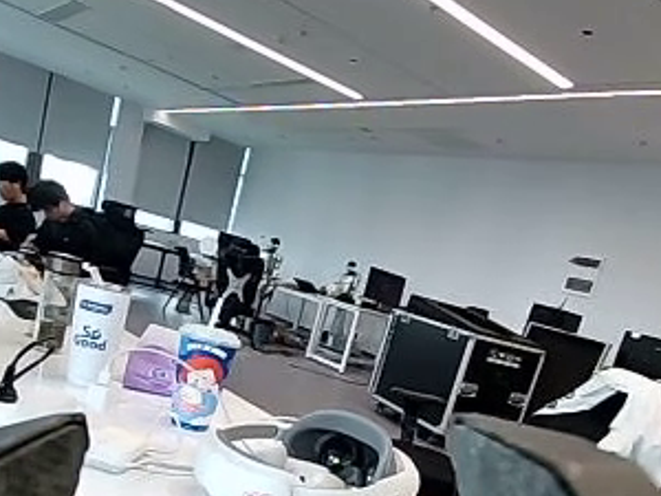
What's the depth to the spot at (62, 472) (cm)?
8.2 cm
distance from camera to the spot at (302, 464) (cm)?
63.6 cm
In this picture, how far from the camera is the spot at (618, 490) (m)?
0.067 m
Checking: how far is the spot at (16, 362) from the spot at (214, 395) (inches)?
8.7 in
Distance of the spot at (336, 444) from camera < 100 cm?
Yes
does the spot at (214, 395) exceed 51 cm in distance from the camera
Yes
